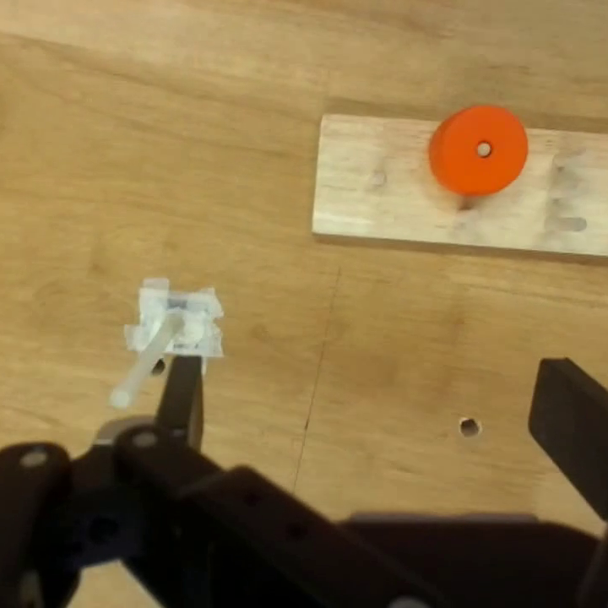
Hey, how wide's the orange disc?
4.0 cm
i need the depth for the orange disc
25.5 cm
